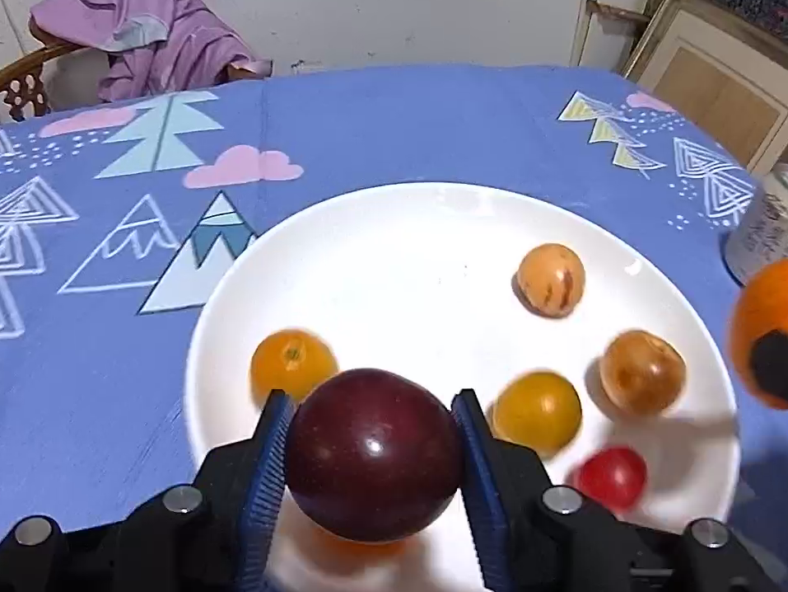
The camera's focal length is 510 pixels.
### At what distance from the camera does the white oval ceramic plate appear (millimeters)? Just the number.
284

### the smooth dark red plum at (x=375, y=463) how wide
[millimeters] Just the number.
37

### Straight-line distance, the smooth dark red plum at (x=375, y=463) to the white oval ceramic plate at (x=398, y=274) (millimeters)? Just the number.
195

